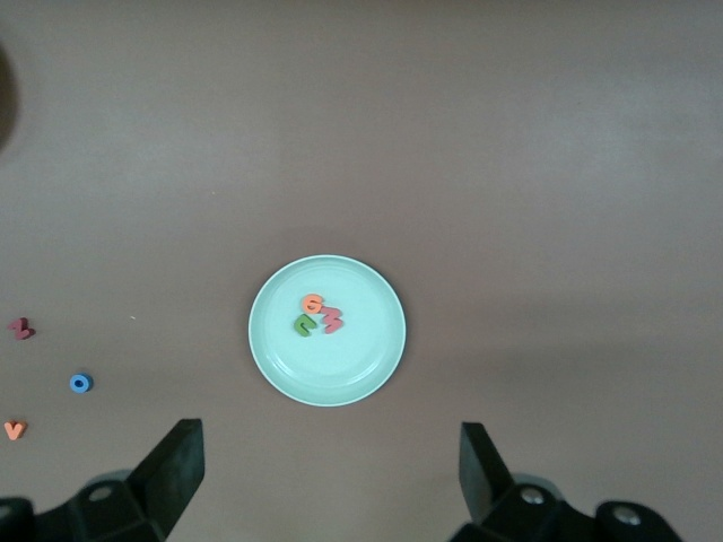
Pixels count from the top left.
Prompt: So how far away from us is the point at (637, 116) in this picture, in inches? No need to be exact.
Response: approximately 21in

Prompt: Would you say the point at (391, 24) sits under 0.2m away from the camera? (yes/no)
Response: no

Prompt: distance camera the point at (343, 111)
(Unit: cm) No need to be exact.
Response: approximately 54cm

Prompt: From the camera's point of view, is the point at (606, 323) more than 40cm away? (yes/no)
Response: yes

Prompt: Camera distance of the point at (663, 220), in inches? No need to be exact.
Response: approximately 22in

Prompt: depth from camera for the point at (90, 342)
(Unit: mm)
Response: approximately 577mm

